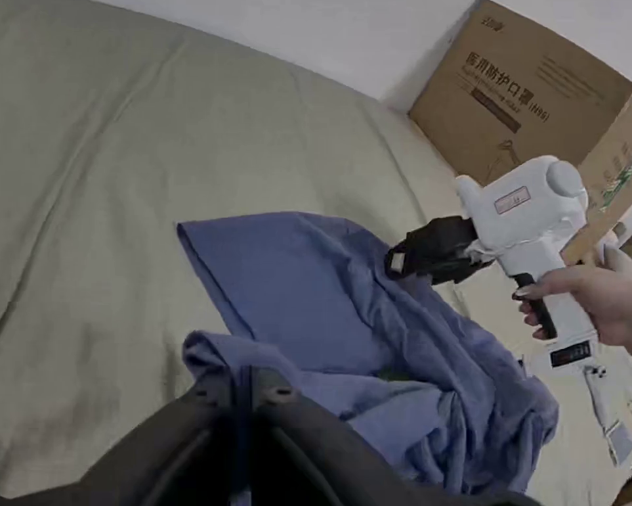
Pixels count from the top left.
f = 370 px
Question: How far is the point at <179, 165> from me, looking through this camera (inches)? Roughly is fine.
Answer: Around 15 inches.

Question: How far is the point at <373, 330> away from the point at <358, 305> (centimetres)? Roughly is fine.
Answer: approx 3 centimetres

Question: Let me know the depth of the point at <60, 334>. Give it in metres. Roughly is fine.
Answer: Somewhere near 0.19 metres.

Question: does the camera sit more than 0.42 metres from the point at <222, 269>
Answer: no

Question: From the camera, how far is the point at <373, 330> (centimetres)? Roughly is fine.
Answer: It's 36 centimetres away.

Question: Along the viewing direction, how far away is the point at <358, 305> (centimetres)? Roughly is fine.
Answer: Its depth is about 37 centimetres.

